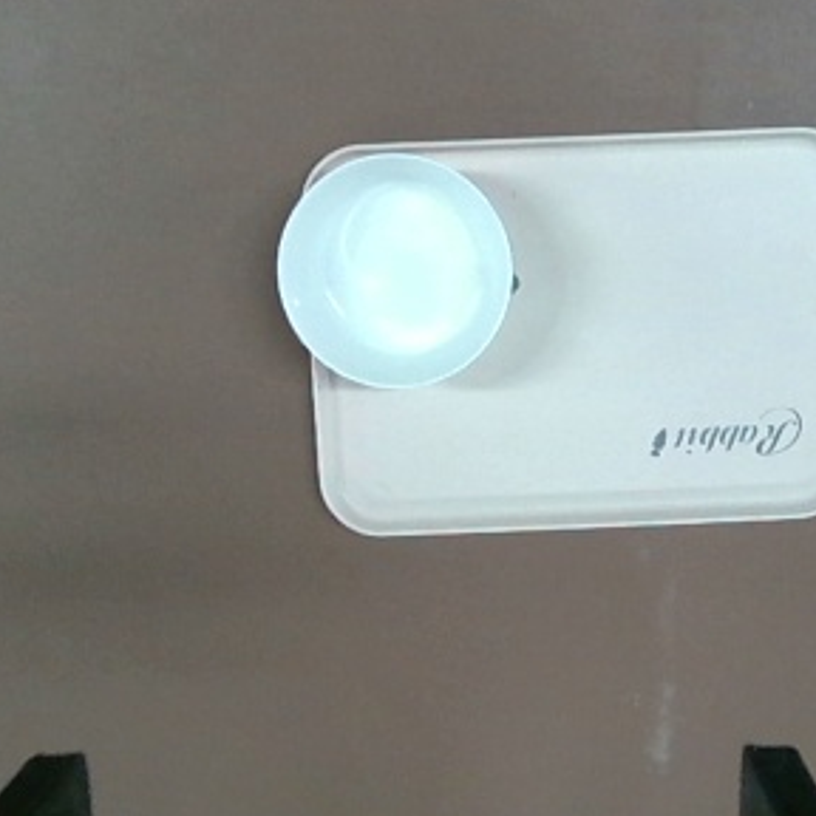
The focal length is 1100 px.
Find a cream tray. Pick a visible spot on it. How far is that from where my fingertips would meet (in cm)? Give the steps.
Where the fingertips would meet: pixel (421, 770), depth ≈ 16.4 cm
Cream tray: pixel (709, 344), depth ≈ 61.8 cm
Ahead = object depth - fingertip depth = 61.8 - 16.4 = 45.4 cm
Right of the fingertips ≈ 13.4 cm
Down from the fingertips ≈ -6.8 cm
Total distance = sqrt(ahead^2 + right^2 + down^2) = sqrt(45.4^2 + 13.4^2 + (-6.8)^2) = 47.8 cm
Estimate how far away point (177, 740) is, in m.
0.650
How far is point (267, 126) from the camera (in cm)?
60.0
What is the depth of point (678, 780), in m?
0.656
